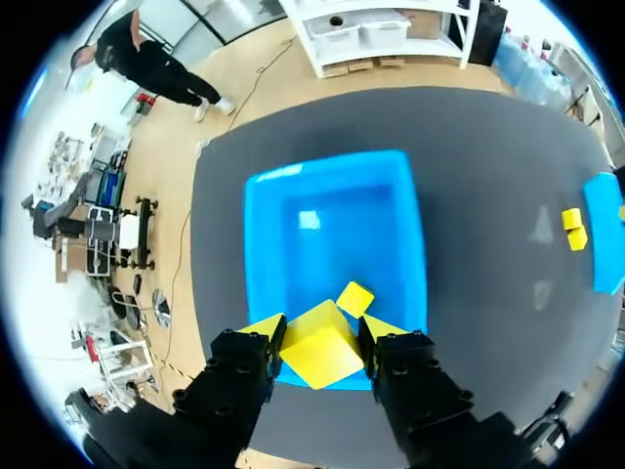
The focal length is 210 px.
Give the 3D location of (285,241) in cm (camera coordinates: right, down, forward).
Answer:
(-4.8, 0.4, 26.5)

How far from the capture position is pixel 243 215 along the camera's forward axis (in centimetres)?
29.2

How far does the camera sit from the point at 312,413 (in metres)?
0.228

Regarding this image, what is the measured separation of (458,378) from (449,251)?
0.598ft

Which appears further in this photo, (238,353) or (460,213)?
(460,213)

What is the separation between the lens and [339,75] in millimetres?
1102

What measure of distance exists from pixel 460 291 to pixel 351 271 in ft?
0.466

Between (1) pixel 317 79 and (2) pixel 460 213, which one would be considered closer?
(2) pixel 460 213

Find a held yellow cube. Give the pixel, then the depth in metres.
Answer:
[318,347], 0.095 metres

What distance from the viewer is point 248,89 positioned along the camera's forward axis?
1.287m

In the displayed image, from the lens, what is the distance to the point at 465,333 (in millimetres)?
195

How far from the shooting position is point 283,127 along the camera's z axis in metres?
0.289

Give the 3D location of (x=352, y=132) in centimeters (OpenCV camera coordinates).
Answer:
(4.2, -14.9, 25.9)

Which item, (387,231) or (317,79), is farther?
(317,79)

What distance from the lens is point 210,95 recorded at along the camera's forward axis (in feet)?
3.908

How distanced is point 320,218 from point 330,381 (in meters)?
0.194

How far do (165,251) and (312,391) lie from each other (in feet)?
5.967

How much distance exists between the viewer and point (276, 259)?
253 millimetres
